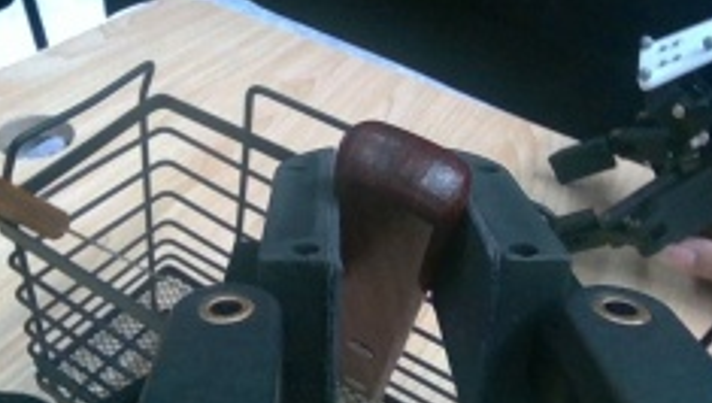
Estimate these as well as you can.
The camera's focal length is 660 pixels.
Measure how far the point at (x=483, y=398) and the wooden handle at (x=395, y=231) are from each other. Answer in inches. 1.0
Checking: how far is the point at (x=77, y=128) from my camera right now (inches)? 17.2
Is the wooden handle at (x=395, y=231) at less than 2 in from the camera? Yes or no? No
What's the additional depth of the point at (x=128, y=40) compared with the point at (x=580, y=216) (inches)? 5.8
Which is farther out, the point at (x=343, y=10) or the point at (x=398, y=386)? point at (x=343, y=10)
